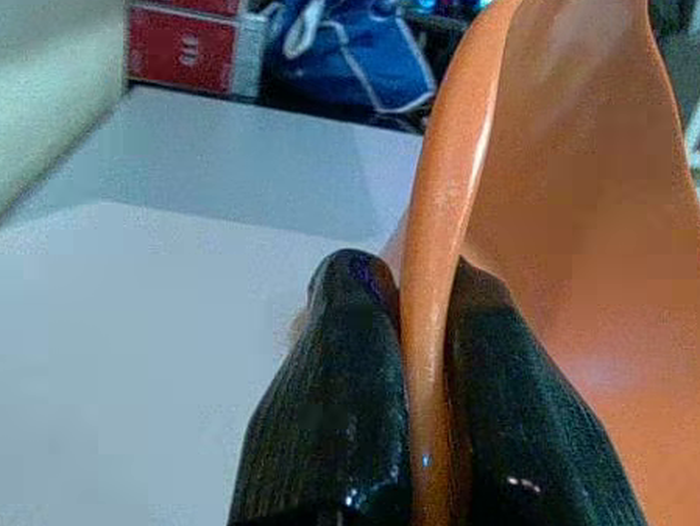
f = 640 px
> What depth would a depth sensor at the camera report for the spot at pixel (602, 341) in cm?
Approx. 18.9 centimeters.
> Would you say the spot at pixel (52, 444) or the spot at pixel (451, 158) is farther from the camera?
The spot at pixel (52, 444).
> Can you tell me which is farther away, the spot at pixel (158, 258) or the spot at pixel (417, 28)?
The spot at pixel (417, 28).
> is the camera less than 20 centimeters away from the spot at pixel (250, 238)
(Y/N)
N.
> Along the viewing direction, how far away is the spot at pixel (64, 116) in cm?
Approx. 62.5 centimeters.
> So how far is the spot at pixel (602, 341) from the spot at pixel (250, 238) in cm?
Approx. 35.2 centimeters.
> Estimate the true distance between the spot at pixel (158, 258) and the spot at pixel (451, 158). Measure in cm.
Approx. 39.4 centimeters.
